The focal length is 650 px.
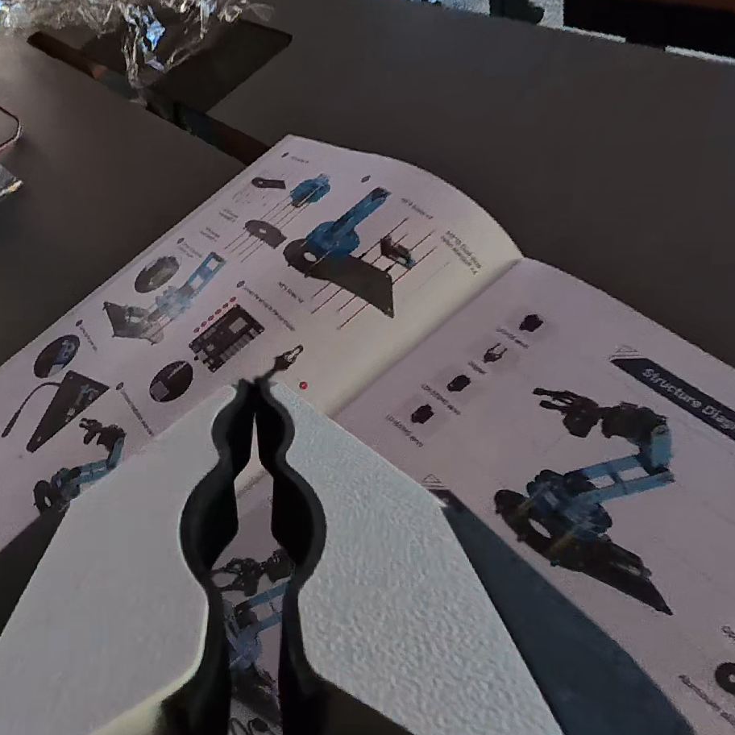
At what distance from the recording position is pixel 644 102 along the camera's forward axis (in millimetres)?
381

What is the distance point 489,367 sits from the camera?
0.299m

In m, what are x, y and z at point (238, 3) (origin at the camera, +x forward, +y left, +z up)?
(0.585, 0.116, 0.305)

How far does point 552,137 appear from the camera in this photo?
0.385 metres

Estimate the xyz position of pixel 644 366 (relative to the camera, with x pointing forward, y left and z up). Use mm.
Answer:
(284, -107, -3)

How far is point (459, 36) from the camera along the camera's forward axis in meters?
0.467

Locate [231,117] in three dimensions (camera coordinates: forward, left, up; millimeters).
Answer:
(494, 104, 180)

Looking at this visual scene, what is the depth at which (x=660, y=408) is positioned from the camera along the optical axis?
0.271 m

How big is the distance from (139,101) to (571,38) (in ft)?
1.180

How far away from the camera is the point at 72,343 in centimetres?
38.9

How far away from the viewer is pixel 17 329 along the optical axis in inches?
16.36

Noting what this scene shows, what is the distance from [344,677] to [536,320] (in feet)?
0.843

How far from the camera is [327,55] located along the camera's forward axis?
0.506 m

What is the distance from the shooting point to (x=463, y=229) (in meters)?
0.334
